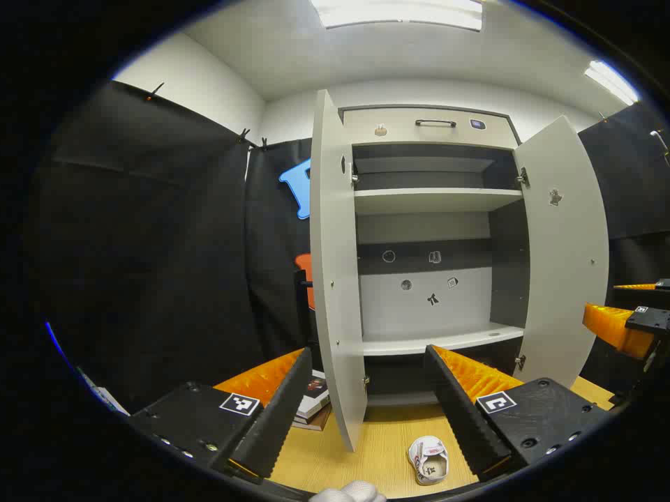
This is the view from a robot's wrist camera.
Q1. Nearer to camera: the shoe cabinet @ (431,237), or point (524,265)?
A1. point (524,265)

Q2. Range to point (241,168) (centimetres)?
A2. ~112.5cm

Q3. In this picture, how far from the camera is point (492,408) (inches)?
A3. ~2.0in

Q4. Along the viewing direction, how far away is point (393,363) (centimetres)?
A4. ~67.5cm

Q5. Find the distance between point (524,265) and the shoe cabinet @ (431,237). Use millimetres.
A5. ~321mm

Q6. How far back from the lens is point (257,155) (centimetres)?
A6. ~119.0cm

